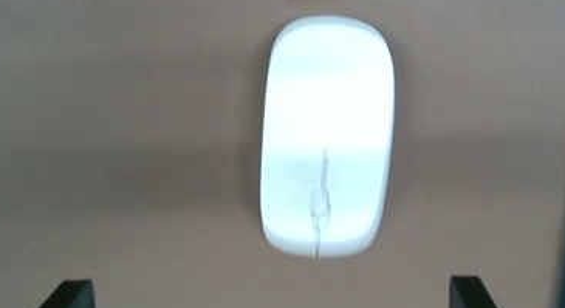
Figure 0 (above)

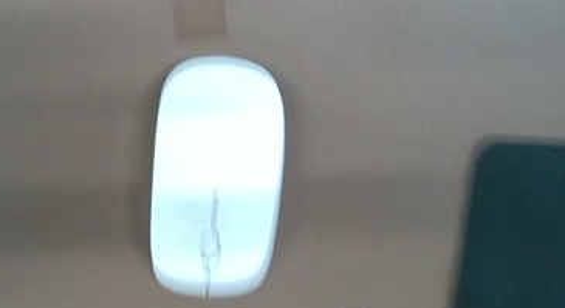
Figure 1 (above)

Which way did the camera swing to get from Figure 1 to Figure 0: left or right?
left
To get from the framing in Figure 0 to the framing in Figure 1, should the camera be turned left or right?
right
